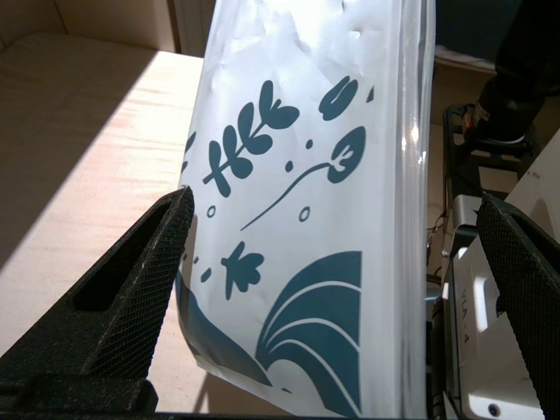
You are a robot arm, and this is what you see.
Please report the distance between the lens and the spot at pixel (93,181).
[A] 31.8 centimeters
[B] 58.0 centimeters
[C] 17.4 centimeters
A

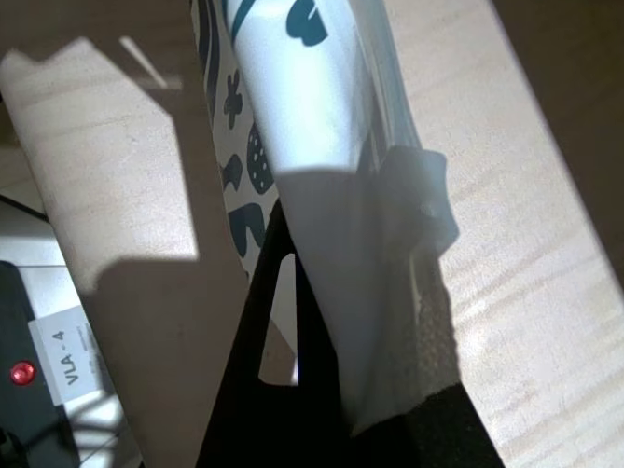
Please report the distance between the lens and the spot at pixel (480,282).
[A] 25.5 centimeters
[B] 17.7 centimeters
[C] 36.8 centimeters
A

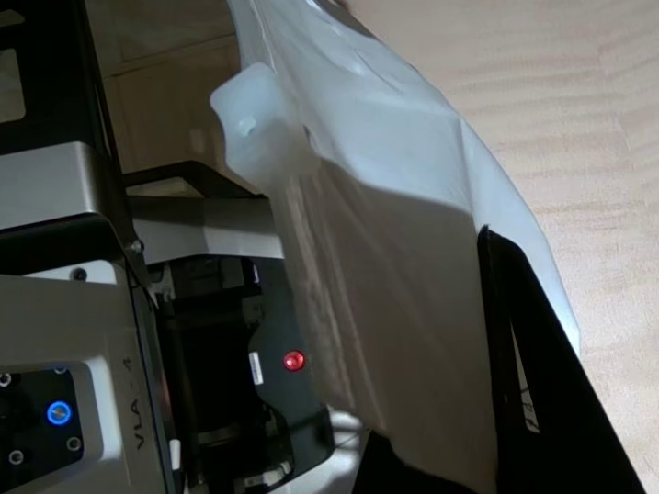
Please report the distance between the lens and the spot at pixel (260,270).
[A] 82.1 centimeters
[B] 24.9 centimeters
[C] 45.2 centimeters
A

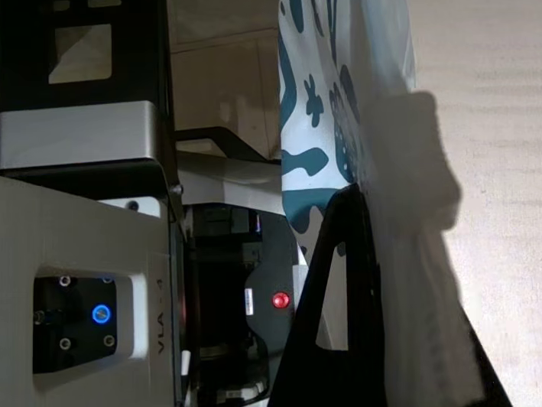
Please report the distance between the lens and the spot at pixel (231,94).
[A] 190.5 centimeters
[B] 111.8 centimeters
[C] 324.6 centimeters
B

